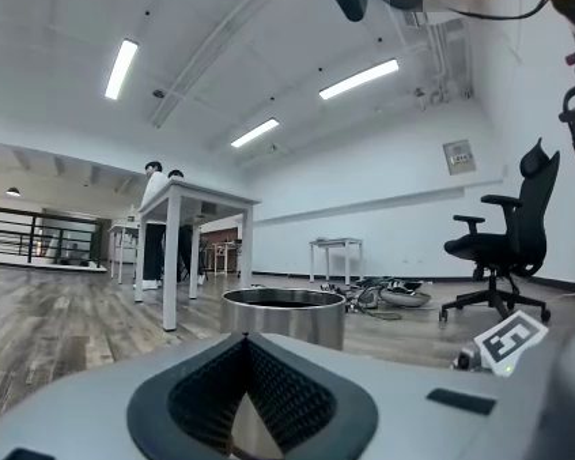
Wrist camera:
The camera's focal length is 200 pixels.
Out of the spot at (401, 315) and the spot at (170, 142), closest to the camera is the spot at (401, 315).
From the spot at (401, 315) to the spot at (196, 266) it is 1.67 m.
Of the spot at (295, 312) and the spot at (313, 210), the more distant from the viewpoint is the spot at (313, 210).
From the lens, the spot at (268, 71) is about 3.03 m away.
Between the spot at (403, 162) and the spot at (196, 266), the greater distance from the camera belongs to the spot at (403, 162).
